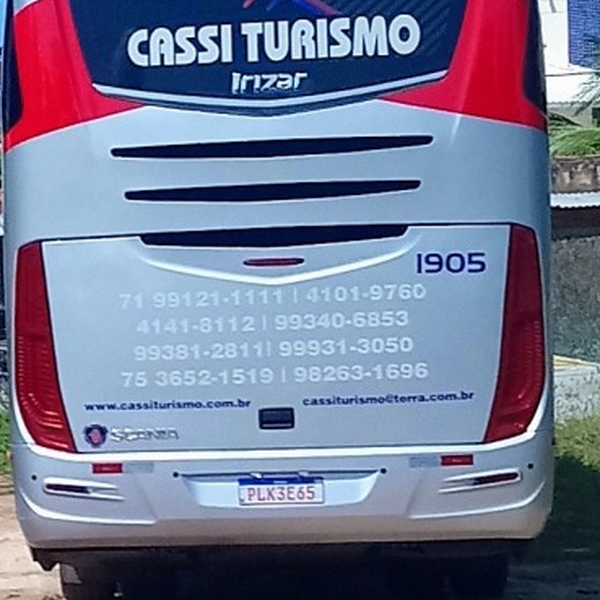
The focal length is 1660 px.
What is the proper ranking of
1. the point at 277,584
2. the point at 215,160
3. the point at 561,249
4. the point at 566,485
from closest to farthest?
1. the point at 215,160
2. the point at 277,584
3. the point at 566,485
4. the point at 561,249

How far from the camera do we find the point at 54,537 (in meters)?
7.78

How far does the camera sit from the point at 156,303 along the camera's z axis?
758cm

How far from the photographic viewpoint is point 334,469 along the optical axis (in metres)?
7.61

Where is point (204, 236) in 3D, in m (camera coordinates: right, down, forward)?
(-0.44, -0.29, 7.60)

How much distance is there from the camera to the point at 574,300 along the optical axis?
17.3 m

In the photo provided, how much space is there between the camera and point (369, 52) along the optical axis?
301 inches

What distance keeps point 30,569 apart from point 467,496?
159 inches

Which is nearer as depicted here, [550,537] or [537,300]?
[537,300]

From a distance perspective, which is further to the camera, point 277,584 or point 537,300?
point 277,584

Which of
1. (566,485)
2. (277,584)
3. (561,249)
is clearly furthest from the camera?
(561,249)

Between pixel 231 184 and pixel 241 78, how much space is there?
1.62 feet

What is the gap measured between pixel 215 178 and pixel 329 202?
1.74 ft

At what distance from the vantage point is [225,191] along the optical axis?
24.9ft

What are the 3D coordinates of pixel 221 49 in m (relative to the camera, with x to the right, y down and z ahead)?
(-0.36, -1.15, 7.63)

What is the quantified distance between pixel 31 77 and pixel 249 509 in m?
2.24

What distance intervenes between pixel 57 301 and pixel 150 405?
641mm

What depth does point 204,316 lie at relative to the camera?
24.9 ft

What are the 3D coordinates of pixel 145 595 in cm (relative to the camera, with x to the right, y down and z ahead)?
(-89, 171, 967)

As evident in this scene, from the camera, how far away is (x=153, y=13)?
7665 millimetres

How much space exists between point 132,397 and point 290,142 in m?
1.37

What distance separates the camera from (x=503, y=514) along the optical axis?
7.67m
